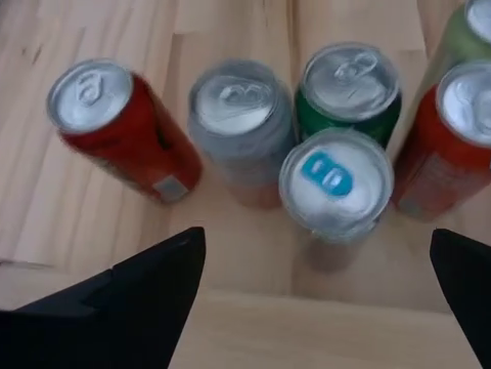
After a 180-degree roll of the camera about its lens axis, is the blue-tabbed can seen at x=335, y=185 pictured to the left or right of the orange can seen at x=470, y=129?
right

Suppose the picture is spun 180°: on which side of the grey can seen at x=240, y=113 does the orange can seen at x=470, y=129 land, left or right?
left

To tow the red can seen at x=116, y=122 closer to the centre of the photo, which side of it should the rope be tied to, left or right?
right

Suppose the image is cut down the middle and the two halves trade places. Would the red can seen at x=116, y=122 then sit in the left-hand half?
no

If only the right half of the picture were blacked out, would the blue-tabbed can seen at x=335, y=185 be mostly blacked out too?
yes

